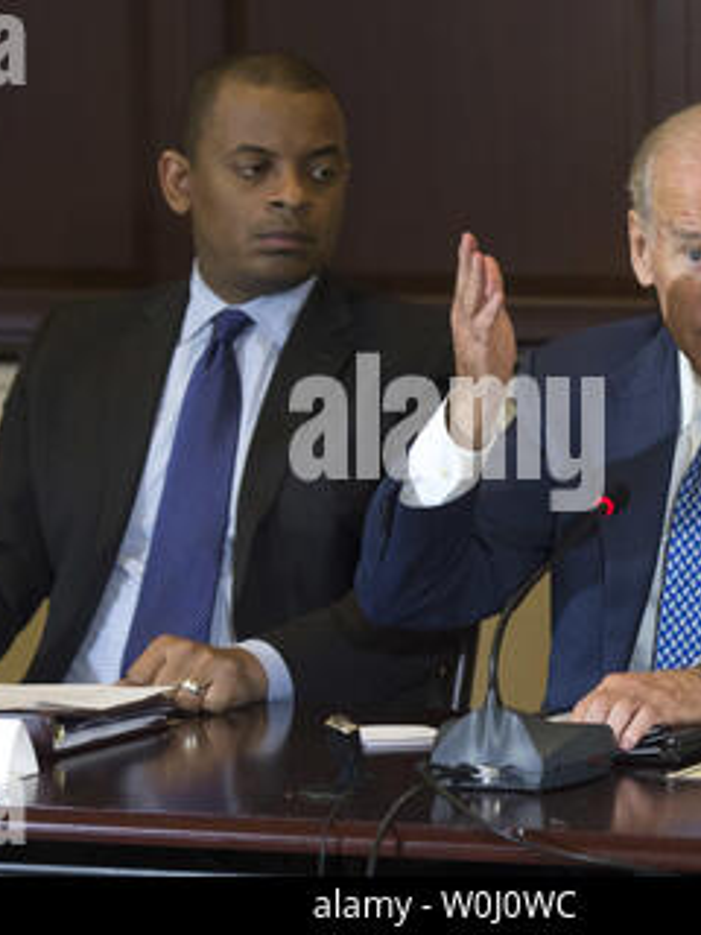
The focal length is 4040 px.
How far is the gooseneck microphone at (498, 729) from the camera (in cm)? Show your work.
Opposite edges: (600, 499), (593, 780)
Actual size parallel to the image plane ≈ 28.0 cm
Apparent size = √((600 − 593)² + (780 − 499)²) = 281 px
Distance from the camera = focal length × actual size / apparent size = 4040 × 28.0 / 281 = 402.6 cm
